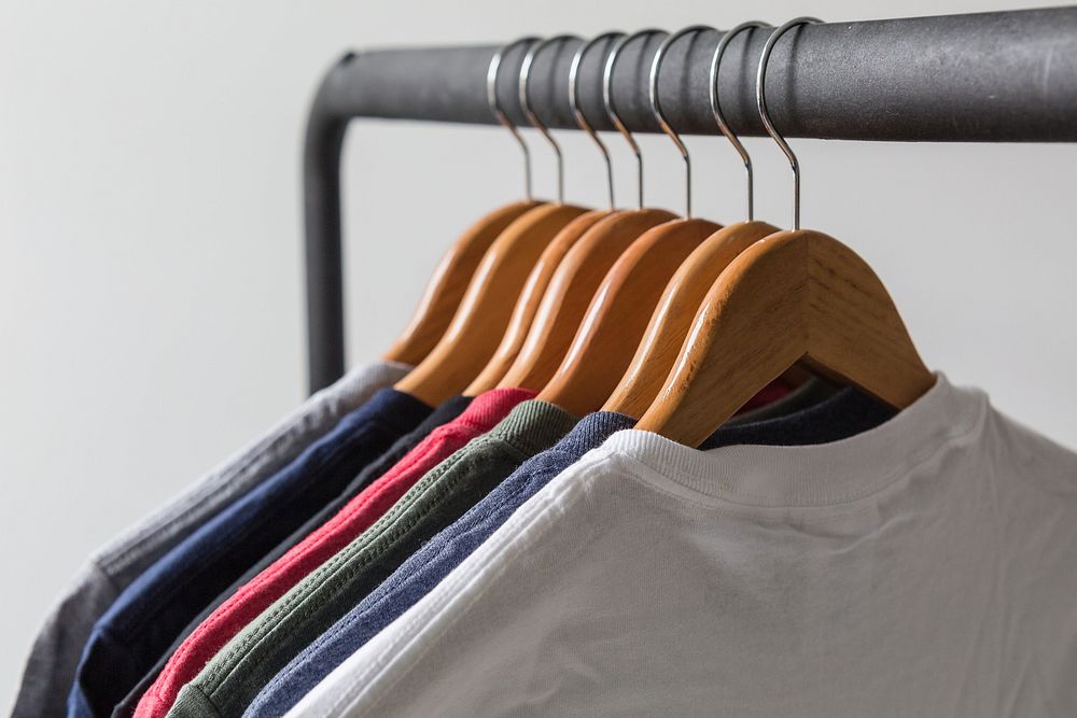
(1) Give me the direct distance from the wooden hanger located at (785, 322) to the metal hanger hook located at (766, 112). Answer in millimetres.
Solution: 108 mm
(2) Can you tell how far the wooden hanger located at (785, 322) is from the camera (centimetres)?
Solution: 88.3 cm
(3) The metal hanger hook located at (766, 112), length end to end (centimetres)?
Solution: 9.7 cm
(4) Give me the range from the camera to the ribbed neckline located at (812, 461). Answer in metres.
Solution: 0.892 m
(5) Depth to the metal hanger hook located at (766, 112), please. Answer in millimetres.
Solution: 851 mm
